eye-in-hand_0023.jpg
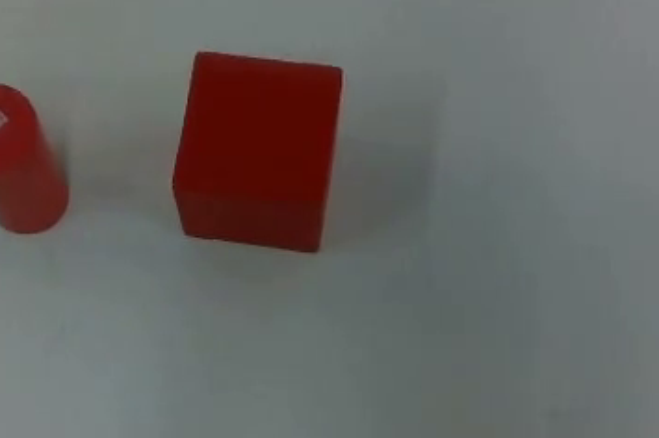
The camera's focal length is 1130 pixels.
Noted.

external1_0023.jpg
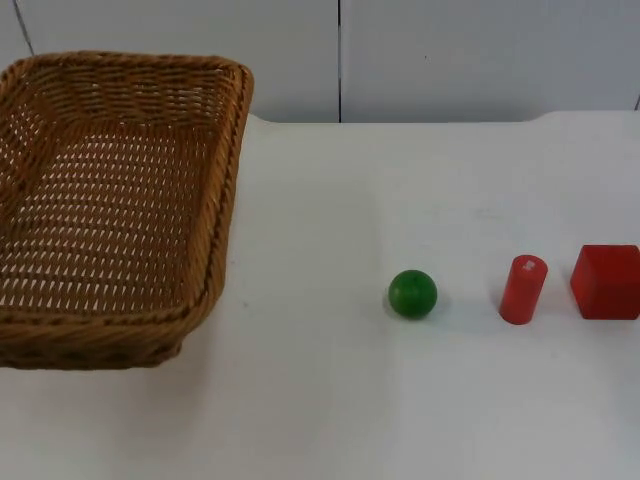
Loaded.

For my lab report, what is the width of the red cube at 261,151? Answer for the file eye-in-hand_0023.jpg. 4.8 cm
